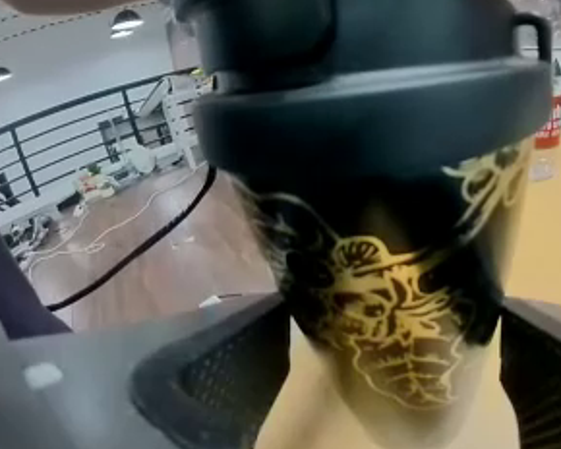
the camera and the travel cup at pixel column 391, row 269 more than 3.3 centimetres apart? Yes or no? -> Yes.
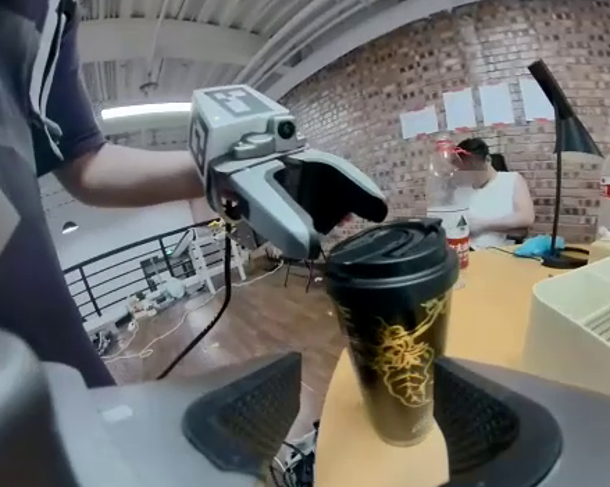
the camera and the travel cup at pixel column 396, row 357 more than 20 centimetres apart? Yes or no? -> No.
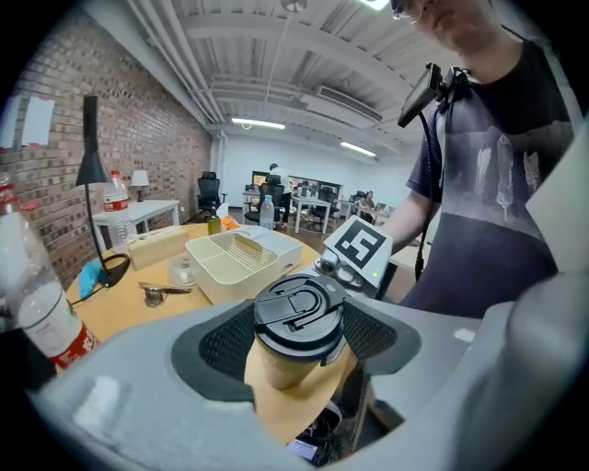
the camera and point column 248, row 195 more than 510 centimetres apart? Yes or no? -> No.
